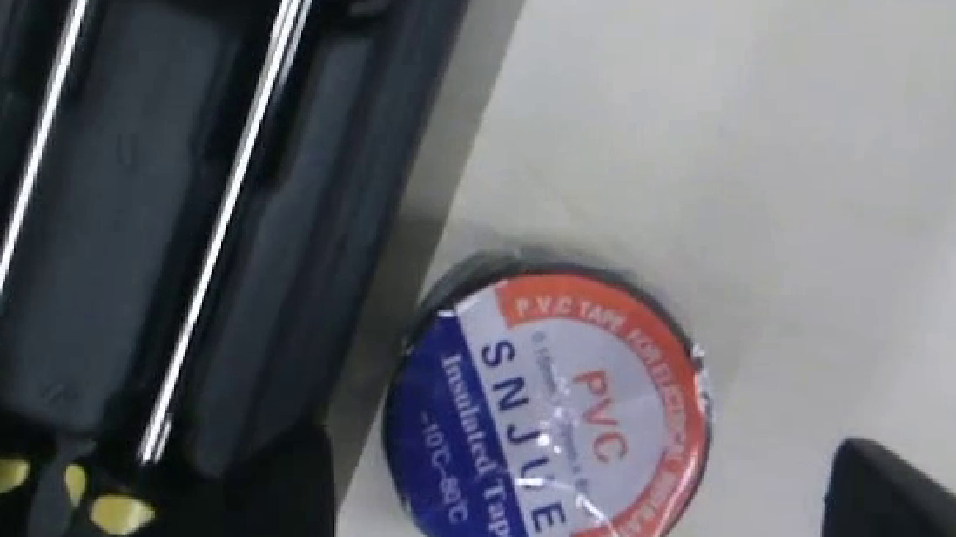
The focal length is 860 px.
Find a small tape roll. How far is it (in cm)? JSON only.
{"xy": [547, 419], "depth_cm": 13.3}
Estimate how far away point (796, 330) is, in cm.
15.1
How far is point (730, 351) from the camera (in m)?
0.150
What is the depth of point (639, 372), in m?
0.132
